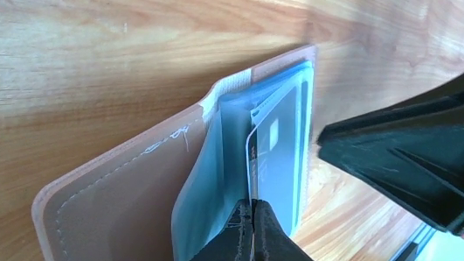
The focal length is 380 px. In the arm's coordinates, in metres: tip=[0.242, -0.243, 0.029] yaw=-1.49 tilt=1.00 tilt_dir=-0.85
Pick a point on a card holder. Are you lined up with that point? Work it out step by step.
Card holder: at (103, 208)
Going straight down, the gripper lands at: (206, 190)
Error right in the picture: about -0.055 m
Error up in the picture: about 0.017 m, ignoring height (the point only appears below the landing spot because of the viewpoint)
Picture right, in the arm's axes = (cos(yaw), sin(yaw)) = (cos(-1.49), sin(-1.49)) = (0.081, -0.997)
Picture up, in the arm's axes = (-sin(yaw), cos(yaw)) = (0.997, 0.081)
Move = error right * picture right + error up * picture up = -0.055 * (0.081, -0.997) + 0.017 * (0.997, 0.081) = (0.012, 0.056) m
Target = tip + move = (0.242, -0.243) + (0.012, 0.056) = (0.254, -0.187) m
Distance to move = sqrt(0.012^2 + 0.056^2) = 0.057 m
Lined up (within 0.02 m)? 0.057 >= 0.02, so no
